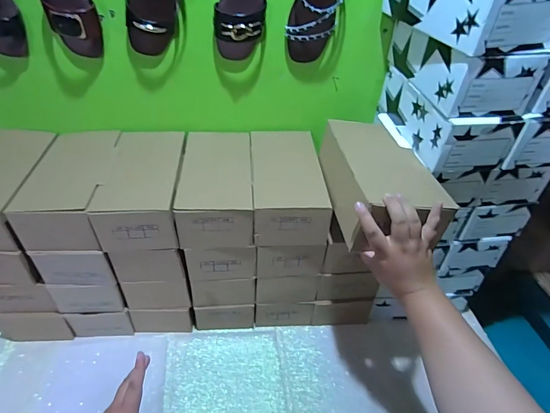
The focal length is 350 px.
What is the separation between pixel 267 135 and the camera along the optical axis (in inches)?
32.12

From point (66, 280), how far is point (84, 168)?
0.23 meters

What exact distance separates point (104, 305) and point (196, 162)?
37.6 centimetres

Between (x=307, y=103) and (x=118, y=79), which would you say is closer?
(x=118, y=79)

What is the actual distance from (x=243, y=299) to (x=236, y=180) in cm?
29.3

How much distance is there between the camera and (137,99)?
752mm

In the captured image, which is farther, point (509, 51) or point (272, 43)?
point (272, 43)

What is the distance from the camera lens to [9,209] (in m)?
0.57

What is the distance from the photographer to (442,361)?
1.474 feet

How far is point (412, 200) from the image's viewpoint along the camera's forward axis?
51.6 centimetres

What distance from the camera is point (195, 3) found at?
2.159 ft

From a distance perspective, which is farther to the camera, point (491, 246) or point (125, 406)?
point (491, 246)

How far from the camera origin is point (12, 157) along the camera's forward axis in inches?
27.67

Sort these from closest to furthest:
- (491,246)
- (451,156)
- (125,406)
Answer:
(125,406)
(451,156)
(491,246)

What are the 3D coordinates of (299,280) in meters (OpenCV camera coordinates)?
(0.052, 0.163, 0.782)

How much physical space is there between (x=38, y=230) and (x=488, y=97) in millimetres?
761

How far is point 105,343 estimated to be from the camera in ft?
2.67

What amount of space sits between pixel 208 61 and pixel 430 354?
0.65 metres

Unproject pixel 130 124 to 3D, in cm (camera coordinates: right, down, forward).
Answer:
(-33.3, -18.6, 79.7)

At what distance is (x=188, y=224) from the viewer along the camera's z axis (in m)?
0.63

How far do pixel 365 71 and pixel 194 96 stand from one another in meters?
0.37

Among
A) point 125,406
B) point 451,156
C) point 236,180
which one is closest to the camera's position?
point 125,406

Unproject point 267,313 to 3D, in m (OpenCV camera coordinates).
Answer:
(-0.019, 0.254, 0.840)
